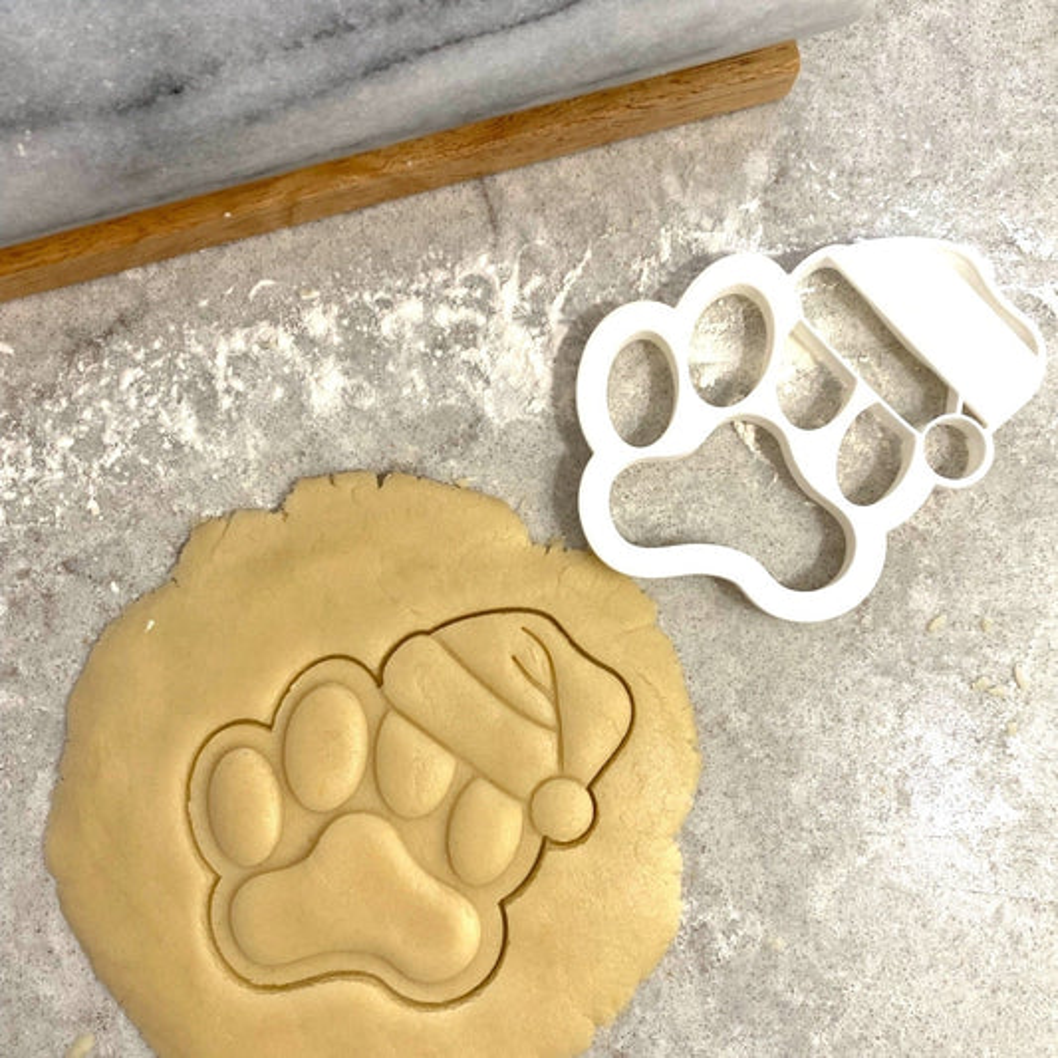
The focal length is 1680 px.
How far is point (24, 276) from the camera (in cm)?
29.4
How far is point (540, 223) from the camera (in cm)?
31.0
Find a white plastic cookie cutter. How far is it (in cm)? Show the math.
Position in the image: (912, 310)
Edges: (582, 501), (1023, 318)
Size in the image = √((1023 − 582)² + (501 − 318)²) = 477 px
True size ≈ 8.5 cm
Depth = focal length × true size ÷ size in the image = 1680 × 8.5 ÷ 477 = 29.9 cm
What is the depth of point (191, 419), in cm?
30.5
